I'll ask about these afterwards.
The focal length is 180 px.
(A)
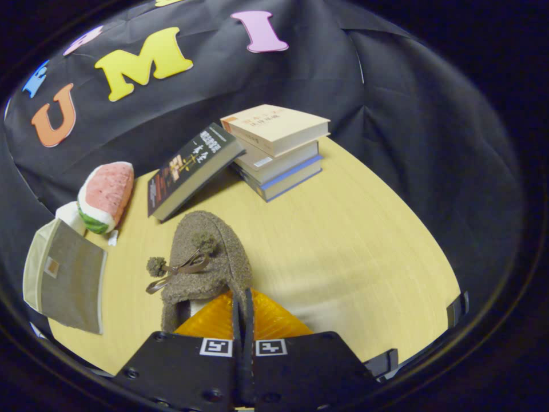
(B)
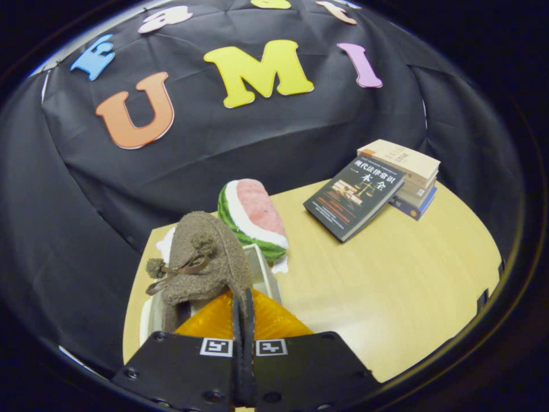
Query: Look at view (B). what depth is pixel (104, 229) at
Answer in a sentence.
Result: The camera is 0.566 metres from pixel (104, 229).
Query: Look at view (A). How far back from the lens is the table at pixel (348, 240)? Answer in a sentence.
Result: That's 0.287 metres.
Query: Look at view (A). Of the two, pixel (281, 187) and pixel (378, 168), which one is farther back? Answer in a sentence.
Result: I think pixel (378, 168).
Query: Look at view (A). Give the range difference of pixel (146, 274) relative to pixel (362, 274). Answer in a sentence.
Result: It's 0.041 metres farther away.
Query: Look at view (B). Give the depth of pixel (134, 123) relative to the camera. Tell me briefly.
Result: Somewhere near 0.480 metres.
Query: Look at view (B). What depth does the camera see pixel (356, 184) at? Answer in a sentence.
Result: It's 0.491 metres away.
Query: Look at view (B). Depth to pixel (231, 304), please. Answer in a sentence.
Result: Its depth is about 0.107 metres.
